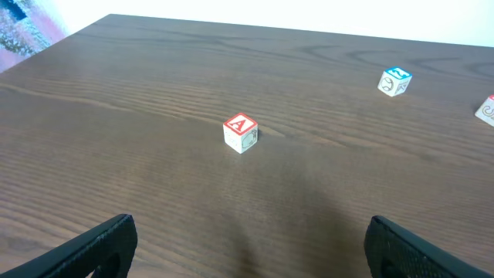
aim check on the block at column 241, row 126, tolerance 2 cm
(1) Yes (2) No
2
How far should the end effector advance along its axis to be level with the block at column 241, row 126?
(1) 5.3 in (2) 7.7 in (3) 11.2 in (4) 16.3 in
2
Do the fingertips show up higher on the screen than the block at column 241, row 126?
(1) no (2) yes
1
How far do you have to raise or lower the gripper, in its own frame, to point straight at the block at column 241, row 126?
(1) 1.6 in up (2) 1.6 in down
2
